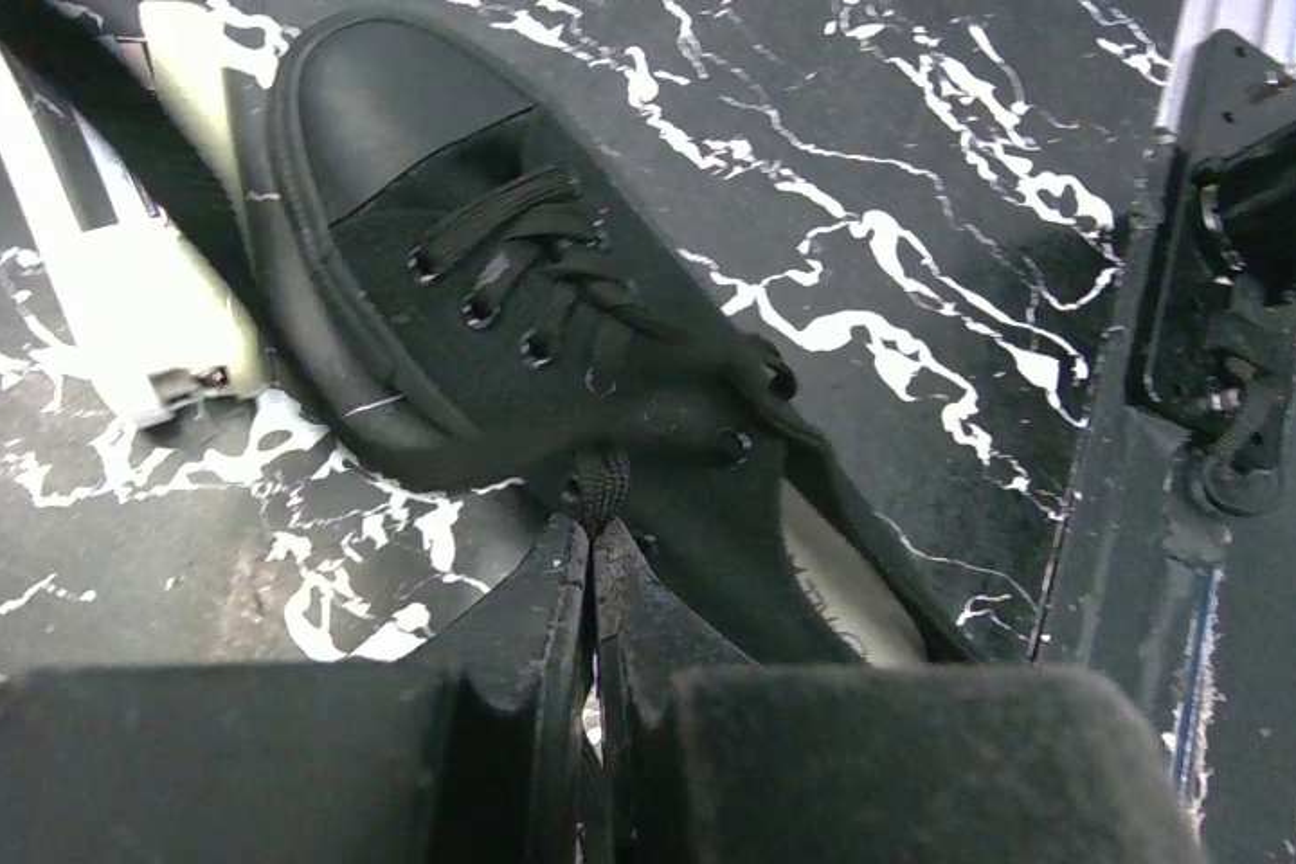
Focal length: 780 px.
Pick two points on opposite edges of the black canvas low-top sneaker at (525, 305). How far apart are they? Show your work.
Actual span ≈ 10.0 cm
Endpoints: (358, 455), (636, 207)
Span in the image = √((636 - 358)² + (455 - 207)²) = 373 px
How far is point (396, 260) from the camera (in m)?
0.181
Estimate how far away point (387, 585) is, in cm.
20.5
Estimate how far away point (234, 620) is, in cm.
19.3
